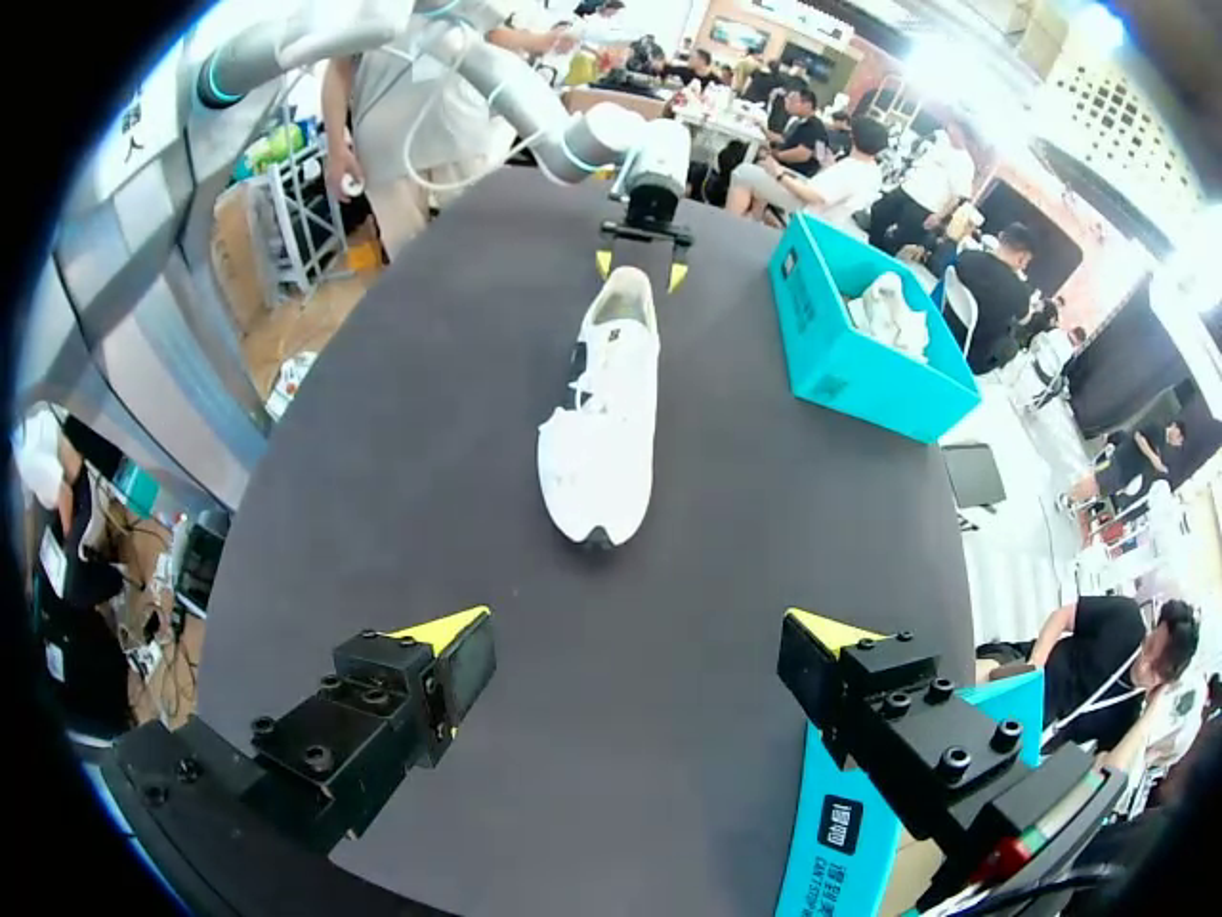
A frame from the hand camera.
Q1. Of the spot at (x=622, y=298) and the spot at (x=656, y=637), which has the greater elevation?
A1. spot at (x=622, y=298)

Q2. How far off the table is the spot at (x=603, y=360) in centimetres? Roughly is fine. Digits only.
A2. 9

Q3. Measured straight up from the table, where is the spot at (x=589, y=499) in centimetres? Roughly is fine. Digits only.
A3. 6

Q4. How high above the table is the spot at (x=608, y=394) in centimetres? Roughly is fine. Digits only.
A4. 8

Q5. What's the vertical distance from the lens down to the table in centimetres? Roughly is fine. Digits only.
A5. 36

